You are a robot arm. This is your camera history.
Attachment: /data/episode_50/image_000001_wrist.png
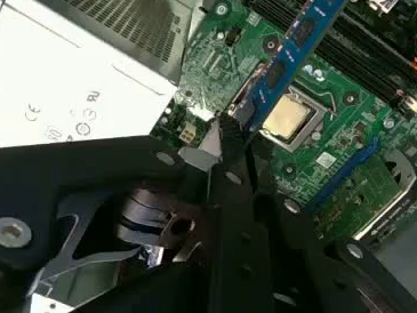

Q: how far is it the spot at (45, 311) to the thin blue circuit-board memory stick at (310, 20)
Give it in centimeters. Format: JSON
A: {"answer_cm": 20.2}
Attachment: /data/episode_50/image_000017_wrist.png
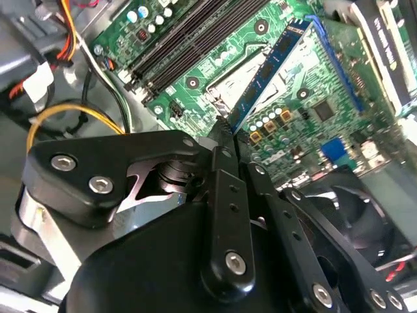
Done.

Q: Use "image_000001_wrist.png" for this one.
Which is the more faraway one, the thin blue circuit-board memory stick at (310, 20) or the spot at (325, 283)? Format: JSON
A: {"answer": "thin blue circuit-board memory stick at (310, 20)"}
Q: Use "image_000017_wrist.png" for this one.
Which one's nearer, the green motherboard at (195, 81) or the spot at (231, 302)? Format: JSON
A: {"answer": "spot at (231, 302)"}
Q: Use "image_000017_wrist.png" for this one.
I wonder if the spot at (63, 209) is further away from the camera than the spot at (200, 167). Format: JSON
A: {"answer": false}
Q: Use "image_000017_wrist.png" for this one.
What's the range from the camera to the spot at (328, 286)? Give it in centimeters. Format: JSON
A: {"answer_cm": 6.9}
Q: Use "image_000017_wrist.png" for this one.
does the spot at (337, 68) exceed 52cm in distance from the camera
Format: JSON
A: {"answer": false}
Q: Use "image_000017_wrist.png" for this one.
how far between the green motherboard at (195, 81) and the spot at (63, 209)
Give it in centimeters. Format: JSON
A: {"answer_cm": 18.9}
